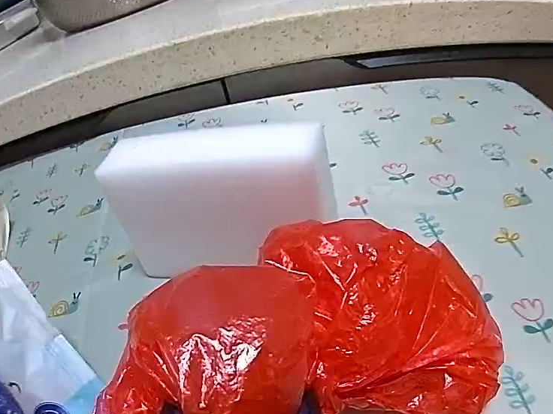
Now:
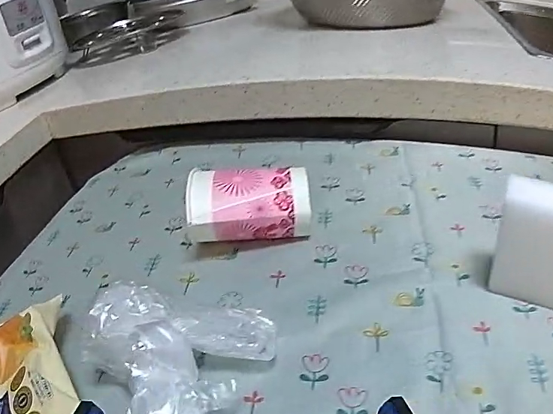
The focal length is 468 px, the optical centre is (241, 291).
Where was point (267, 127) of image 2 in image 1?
[2, 154]
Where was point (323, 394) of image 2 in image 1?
out of view
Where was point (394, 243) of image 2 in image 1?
[75, 246]
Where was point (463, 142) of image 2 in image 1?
[195, 108]
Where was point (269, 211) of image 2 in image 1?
out of view
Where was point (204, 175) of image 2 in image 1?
out of view
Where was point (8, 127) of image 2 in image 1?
out of view
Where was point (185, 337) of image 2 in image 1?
out of view
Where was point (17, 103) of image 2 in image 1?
out of view
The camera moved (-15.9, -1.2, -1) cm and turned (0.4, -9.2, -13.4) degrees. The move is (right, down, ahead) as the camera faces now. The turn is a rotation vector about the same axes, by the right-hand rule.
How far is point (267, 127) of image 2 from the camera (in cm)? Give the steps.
In image 1: (2, 154)
Lens distortion: too large to triangulate
Depth ≈ 44.7 cm
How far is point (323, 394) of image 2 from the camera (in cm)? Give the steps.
In image 1: out of view, so can't triangulate
Depth ≈ 23.5 cm
